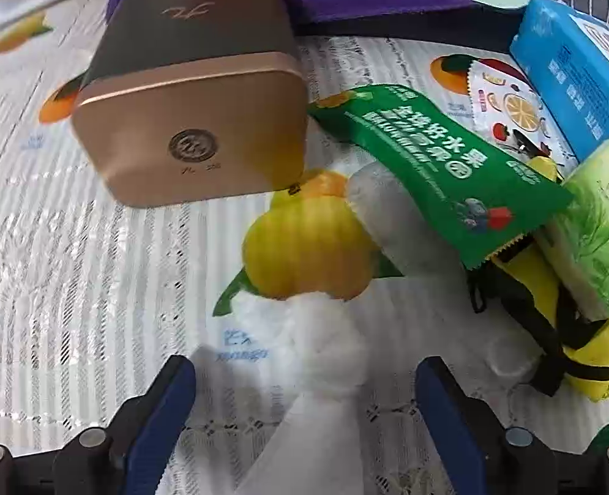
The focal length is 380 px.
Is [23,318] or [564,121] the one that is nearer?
[23,318]

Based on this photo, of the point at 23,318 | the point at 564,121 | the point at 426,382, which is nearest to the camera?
the point at 426,382

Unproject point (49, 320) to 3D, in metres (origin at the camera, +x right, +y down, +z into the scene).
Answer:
(-0.103, 0.028, 0.124)

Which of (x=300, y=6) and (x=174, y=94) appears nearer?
(x=174, y=94)

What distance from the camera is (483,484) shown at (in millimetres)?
59

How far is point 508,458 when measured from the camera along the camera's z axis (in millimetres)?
63

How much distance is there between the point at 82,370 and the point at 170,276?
0.050 meters

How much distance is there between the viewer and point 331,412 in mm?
115

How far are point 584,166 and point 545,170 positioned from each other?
0.020 metres

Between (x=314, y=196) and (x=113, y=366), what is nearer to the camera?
(x=113, y=366)

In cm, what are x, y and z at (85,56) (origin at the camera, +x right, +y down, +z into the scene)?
(-15.3, -13.6, 20.7)

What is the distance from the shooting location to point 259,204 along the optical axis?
155mm

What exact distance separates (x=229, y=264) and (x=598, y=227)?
0.143 m

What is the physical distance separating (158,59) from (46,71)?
0.594 ft

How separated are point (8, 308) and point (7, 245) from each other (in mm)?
34

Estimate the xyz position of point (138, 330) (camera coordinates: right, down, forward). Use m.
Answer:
(-0.061, 0.030, 0.126)

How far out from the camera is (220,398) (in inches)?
4.59

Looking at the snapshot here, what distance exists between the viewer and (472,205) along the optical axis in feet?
0.382

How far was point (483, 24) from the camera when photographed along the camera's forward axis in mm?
203

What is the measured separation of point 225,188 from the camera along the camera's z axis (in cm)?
15.0

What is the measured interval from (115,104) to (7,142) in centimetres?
14.1

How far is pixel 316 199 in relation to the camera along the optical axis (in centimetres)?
15.6

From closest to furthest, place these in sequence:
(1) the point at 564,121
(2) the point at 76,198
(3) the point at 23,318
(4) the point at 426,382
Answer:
(4) the point at 426,382, (3) the point at 23,318, (2) the point at 76,198, (1) the point at 564,121
